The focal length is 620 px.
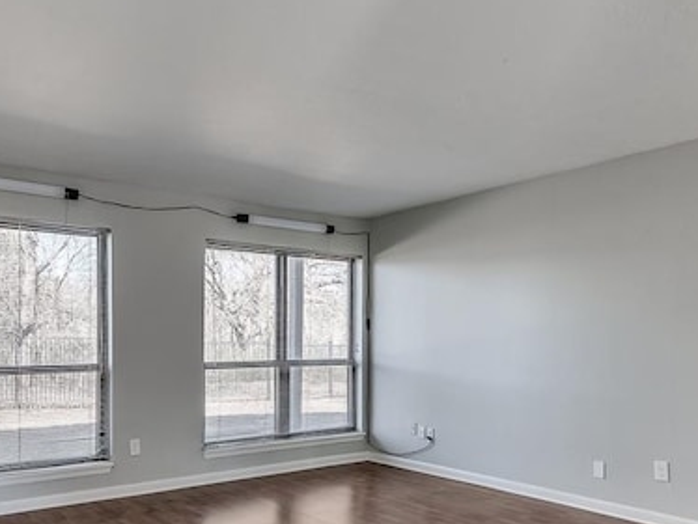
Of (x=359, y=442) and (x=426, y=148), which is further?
(x=359, y=442)

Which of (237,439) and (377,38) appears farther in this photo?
(237,439)

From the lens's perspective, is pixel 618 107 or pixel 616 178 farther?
pixel 616 178

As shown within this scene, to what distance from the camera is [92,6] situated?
2298 mm

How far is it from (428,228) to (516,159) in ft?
4.86

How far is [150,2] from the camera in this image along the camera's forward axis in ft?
7.52

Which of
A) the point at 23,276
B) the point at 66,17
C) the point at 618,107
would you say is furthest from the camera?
the point at 23,276

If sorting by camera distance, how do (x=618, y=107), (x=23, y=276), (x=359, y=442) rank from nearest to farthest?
(x=618, y=107) → (x=23, y=276) → (x=359, y=442)

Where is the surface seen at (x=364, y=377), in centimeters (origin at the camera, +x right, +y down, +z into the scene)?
(14, 120, 637)

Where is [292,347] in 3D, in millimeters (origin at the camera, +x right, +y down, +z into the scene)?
(-563, 835, 5912)

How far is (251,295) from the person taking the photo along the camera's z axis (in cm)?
562

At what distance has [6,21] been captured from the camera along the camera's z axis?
7.72ft

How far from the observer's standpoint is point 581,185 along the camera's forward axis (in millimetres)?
4833

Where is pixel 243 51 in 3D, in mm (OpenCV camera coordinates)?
(-466, -906, 2710)

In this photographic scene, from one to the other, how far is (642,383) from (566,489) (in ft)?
3.25

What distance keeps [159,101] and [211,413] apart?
295cm

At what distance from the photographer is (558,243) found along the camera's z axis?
4923mm

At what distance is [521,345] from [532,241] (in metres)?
0.83

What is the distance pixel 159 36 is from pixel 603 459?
13.0 ft

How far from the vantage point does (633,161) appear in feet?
14.9

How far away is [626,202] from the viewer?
4571mm

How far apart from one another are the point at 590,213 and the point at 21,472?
4485mm

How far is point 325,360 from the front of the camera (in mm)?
6171
